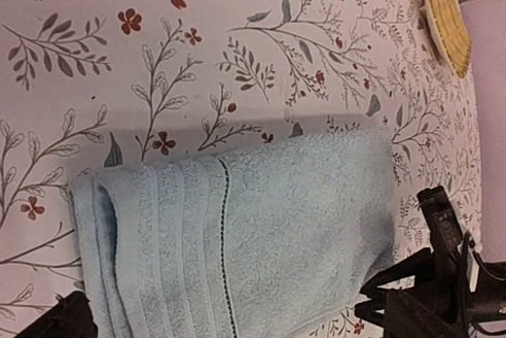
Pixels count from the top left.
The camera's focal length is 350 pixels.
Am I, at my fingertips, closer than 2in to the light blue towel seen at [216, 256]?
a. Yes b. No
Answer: b. No
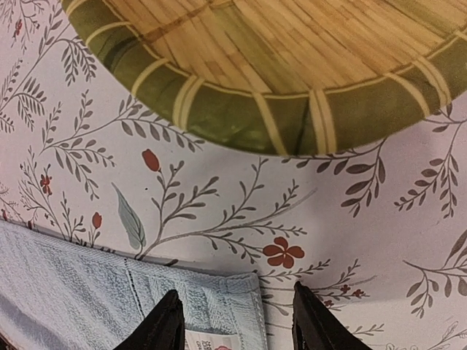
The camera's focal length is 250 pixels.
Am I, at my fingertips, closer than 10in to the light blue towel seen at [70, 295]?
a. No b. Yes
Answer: b. Yes
